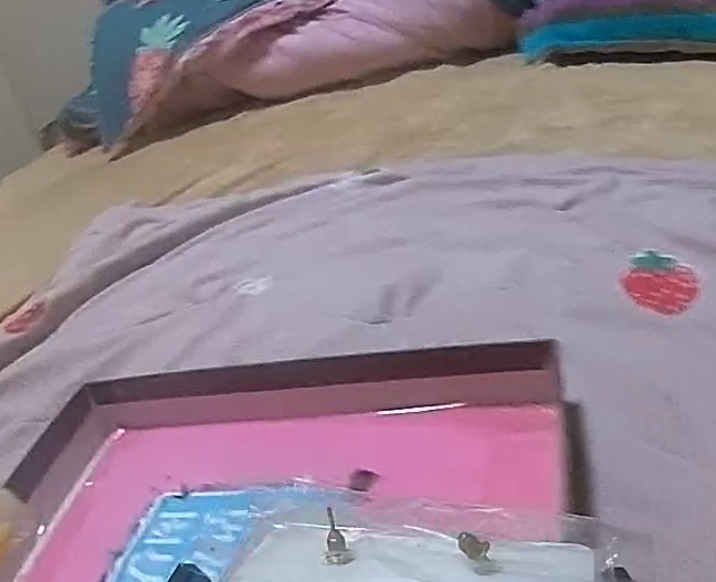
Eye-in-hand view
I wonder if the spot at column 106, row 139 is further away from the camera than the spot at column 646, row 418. Yes
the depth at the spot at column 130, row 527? 0.343m
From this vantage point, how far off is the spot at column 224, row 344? 0.487m
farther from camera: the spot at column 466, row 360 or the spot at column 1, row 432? The spot at column 1, row 432
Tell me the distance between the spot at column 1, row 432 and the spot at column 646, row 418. 0.445m
